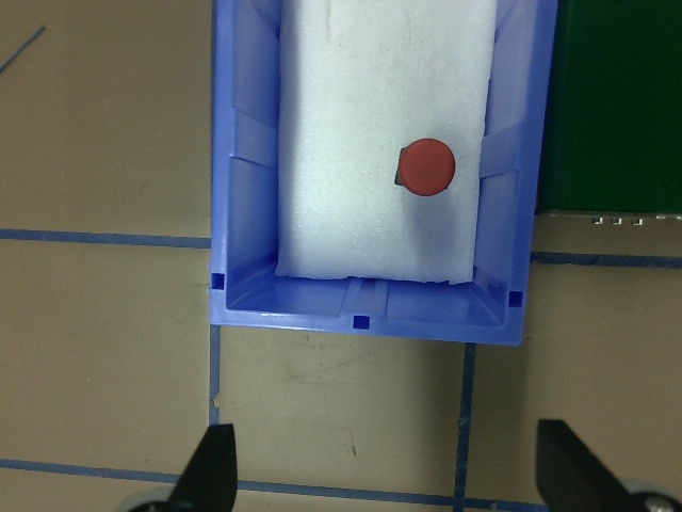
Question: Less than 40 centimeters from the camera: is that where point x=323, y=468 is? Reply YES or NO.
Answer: NO.

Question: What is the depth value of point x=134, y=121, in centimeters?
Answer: It's 45.2 centimeters away.

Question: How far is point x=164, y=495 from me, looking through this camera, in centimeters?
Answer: About 49.5 centimeters.

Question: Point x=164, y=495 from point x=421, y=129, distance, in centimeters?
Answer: Looks like 43.0 centimeters.

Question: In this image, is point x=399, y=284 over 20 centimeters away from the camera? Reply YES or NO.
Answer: YES.

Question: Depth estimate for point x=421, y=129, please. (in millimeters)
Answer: Approximately 402 millimeters.

